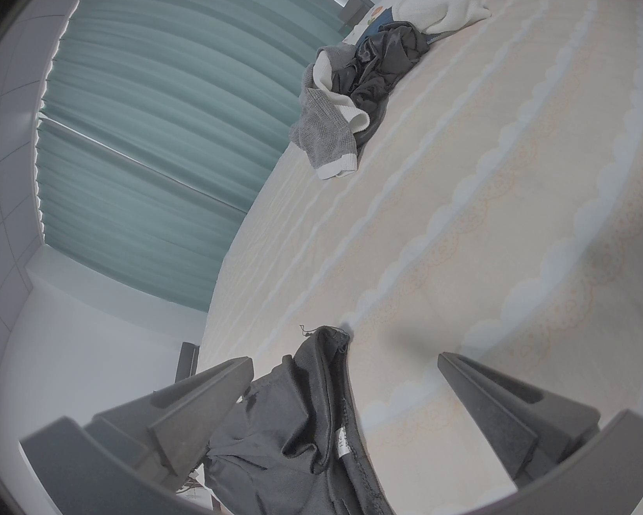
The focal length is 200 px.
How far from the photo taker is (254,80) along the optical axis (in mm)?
1073

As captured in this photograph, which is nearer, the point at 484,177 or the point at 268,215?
the point at 484,177

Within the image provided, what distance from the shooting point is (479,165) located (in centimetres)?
11.2

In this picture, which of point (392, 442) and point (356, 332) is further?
point (356, 332)

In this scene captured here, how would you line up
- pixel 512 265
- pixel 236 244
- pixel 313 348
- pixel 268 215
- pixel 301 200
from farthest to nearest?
pixel 236 244 > pixel 268 215 > pixel 301 200 > pixel 313 348 > pixel 512 265

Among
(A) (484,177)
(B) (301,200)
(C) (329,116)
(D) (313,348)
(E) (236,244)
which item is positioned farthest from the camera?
(E) (236,244)

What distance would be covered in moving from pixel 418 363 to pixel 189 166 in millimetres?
1860

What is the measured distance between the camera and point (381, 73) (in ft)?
0.852

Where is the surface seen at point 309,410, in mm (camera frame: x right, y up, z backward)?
(-13, -129, -147)

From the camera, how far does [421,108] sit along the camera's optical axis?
18.9cm

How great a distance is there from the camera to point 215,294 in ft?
3.908

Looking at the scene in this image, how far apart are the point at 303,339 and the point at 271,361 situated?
87 mm

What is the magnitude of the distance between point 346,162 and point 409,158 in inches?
4.26

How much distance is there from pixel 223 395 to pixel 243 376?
0.017m

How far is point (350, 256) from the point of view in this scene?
201 millimetres

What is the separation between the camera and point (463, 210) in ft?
0.375

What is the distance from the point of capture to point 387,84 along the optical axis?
0.271 meters

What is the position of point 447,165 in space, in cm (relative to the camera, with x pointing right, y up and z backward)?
(10.1, 7.6, -13.7)

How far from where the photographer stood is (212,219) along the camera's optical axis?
66.97 inches

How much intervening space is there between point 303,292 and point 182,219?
1.922 meters

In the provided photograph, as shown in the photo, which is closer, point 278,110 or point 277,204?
point 277,204

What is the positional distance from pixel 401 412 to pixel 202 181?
185.3 cm

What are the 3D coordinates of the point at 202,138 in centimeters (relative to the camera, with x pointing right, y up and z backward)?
(-89.4, 87.4, -126.2)
